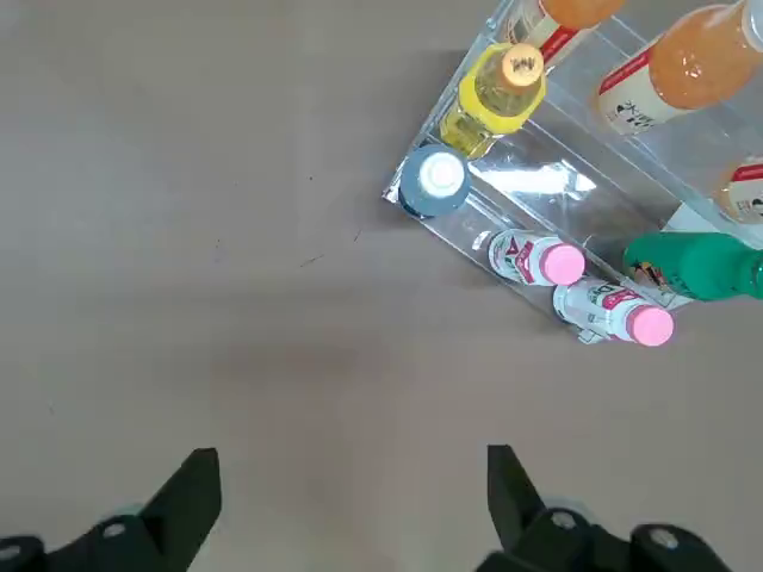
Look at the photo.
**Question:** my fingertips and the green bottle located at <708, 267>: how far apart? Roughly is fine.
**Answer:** 40 cm

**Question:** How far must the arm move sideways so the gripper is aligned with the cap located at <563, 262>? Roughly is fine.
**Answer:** 18 cm right

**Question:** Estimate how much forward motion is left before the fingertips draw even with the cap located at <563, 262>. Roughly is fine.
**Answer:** 29 cm

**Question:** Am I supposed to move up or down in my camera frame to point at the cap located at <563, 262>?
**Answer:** Up

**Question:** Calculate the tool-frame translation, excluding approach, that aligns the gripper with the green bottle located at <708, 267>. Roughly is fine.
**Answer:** 30 cm right and 4 cm up

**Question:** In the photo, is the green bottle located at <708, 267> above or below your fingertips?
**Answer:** Above

